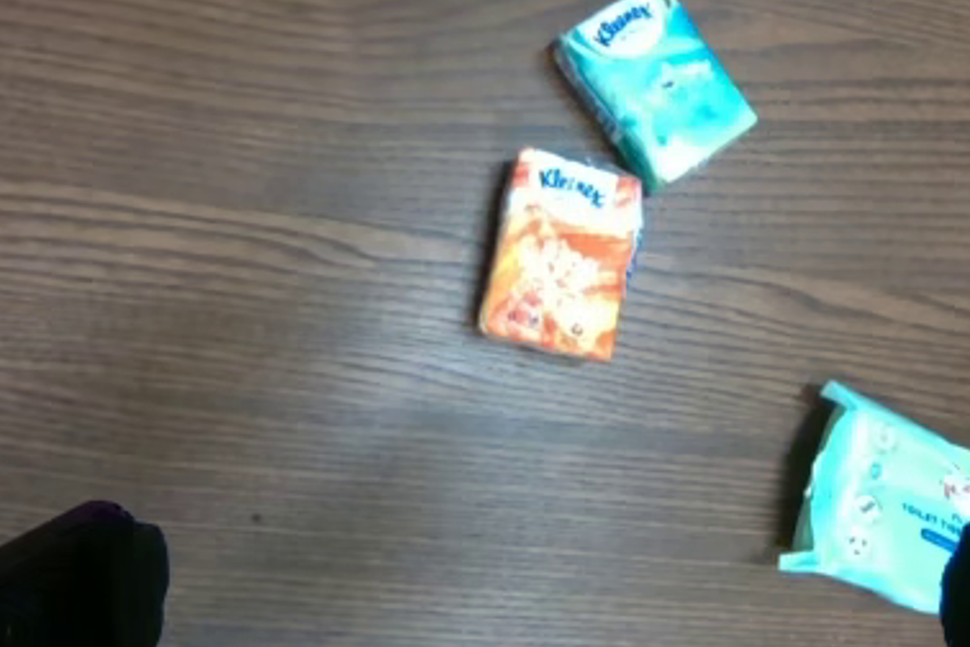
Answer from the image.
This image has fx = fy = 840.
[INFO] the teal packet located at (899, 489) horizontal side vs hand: Right
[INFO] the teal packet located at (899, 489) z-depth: 34.4 cm
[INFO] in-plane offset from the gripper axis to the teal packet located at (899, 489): Right 14.6 cm; down 16.3 cm
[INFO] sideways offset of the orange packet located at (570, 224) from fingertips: Right 0.9 cm
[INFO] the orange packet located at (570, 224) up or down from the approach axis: Down
